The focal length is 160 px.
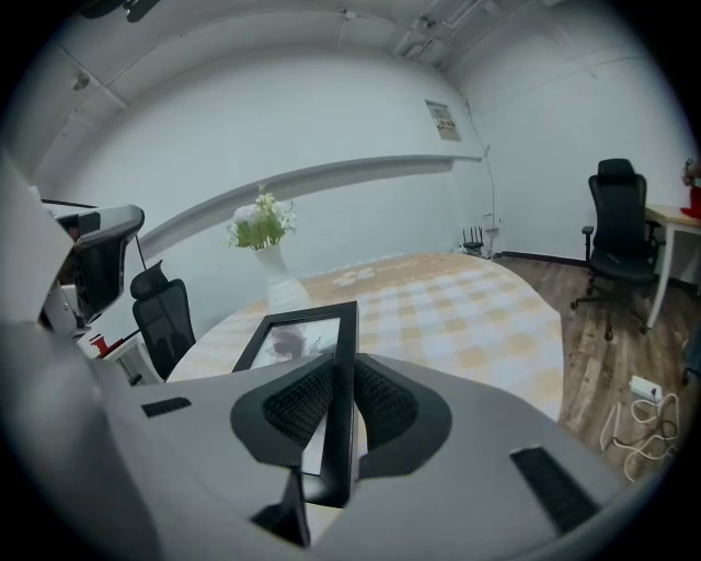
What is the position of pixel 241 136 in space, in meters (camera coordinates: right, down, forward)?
(-0.798, -1.046, 0.892)

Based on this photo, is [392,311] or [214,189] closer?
[392,311]

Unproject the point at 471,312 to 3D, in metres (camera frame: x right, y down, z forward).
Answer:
(0.205, 0.062, 0.233)

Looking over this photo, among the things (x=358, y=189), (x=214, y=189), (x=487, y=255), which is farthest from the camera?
(x=487, y=255)

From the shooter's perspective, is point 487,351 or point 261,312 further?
point 261,312

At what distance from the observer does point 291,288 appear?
1.130ft

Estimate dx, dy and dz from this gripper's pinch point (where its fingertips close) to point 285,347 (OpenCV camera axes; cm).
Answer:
(-4.7, 1.0, 2.5)

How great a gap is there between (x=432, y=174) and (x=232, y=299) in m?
2.376

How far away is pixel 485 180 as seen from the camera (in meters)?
1.689

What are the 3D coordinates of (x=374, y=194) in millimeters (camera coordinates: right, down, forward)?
(245, -750, 1434)

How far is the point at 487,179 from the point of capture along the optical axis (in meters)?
1.689

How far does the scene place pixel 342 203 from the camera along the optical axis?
4.488 ft

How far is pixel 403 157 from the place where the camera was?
4.417 feet

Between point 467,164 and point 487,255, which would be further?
point 487,255

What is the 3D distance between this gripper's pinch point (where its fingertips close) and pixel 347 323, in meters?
0.031

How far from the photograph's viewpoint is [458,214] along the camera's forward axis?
5.824 ft

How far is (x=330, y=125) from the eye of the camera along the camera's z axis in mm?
1066

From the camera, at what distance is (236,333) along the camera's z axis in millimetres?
440

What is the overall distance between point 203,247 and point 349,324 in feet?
5.084

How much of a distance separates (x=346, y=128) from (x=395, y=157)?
0.513 meters

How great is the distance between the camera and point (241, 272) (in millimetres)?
1224

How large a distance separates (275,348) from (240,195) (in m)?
1.444

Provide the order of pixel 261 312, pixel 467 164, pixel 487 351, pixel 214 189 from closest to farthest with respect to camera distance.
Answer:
pixel 487 351 < pixel 261 312 < pixel 214 189 < pixel 467 164

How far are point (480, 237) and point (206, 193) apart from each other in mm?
2683

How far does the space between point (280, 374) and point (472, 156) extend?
2.729m

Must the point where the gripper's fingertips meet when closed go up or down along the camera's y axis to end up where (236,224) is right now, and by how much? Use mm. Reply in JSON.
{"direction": "up", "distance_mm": 158}

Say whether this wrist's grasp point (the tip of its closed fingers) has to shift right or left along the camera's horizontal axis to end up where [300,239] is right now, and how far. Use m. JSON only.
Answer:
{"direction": "left", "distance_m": 0.381}
